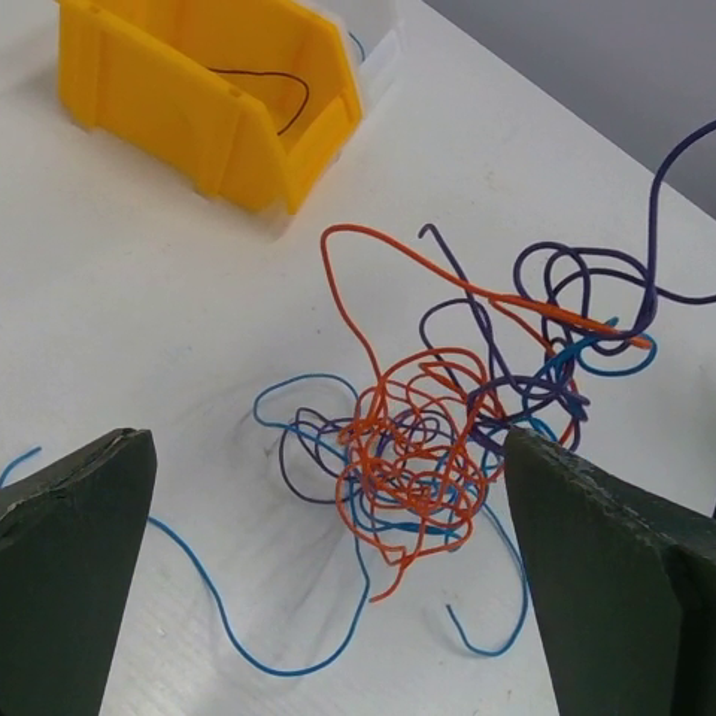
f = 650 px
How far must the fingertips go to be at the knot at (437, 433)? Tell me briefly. Measured from the fingertips, the knot at (437, 433) is 0.220m away.
